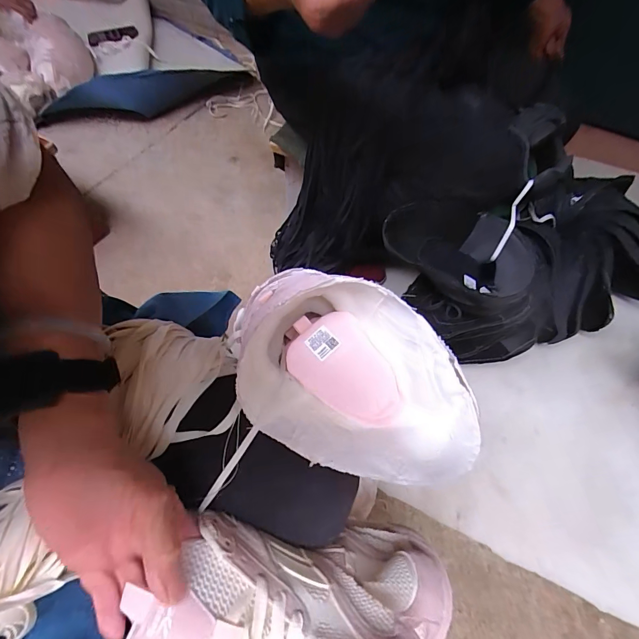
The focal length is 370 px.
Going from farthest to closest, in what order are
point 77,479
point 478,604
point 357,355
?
1. point 478,604
2. point 357,355
3. point 77,479

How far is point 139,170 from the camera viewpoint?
1003mm

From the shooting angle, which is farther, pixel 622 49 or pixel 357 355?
pixel 622 49

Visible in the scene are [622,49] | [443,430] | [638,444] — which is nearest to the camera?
[443,430]

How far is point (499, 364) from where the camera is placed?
0.74 meters

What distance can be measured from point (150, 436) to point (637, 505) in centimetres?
78.9

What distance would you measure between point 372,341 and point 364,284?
0.06 meters

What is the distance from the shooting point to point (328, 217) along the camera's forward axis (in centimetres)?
71.1

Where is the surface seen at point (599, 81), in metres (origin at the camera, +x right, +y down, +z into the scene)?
(0.886, -0.752, 1.176)

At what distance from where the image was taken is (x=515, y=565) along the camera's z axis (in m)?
0.59

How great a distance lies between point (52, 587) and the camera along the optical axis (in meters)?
0.25

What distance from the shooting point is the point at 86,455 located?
0.22 metres

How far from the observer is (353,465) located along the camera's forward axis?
27.8cm

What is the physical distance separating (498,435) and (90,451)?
67.7cm

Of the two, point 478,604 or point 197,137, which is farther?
point 197,137

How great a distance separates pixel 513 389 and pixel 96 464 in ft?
2.37

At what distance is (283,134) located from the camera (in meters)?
0.73

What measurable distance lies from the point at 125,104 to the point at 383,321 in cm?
127.9

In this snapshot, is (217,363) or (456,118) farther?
(456,118)

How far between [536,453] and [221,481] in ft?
2.05

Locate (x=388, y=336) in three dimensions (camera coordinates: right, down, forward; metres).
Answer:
(0.062, 0.015, 0.336)

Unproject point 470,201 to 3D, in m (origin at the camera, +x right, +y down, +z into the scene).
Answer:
(0.222, -0.172, 0.545)

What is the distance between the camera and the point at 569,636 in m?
0.55
